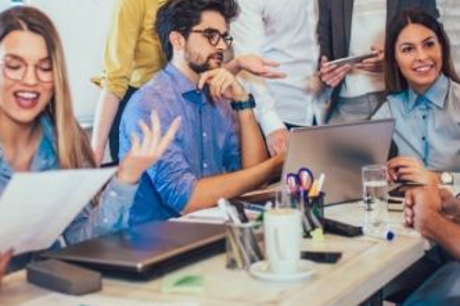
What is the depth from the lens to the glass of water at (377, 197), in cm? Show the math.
Opposite edges: (374, 164), (376, 237)
Actual size across the line of sight ≈ 16.8 cm
Size in the image = √((376 - 374)² + (237 - 164)²) = 73 px
Focal length ≈ 870 px
Depth = focal length × actual size / size in the image = 870 × 16.8 / 73 = 200.2 cm
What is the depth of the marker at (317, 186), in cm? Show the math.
Opposite edges: (323, 173), (312, 197)
Actual size across the line of sight ≈ 6.0 cm
Size in the image = √((323 - 312)² + (197 - 173)²) = 26 px
Depth = focal length × actual size / size in the image = 870 × 6.0 / 26 = 200.8 cm
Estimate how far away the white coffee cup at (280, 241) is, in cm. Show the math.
Opposite edges: (282, 207), (282, 275)
Actual size across the line of sight ≈ 12.0 cm
Size in the image = 275 - 207 = 68 px
Depth = focal length × actual size / size in the image = 870 × 12.0 / 68 = 153.5 cm
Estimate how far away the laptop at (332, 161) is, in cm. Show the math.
Opposite edges: (283, 162), (387, 161)
Actual size across the line of sight ≈ 26.7 cm
Size in the image = √((387 - 283)² + (162 - 161)²) = 104 px
Depth = focal length × actual size / size in the image = 870 × 26.7 / 104 = 223.4 cm
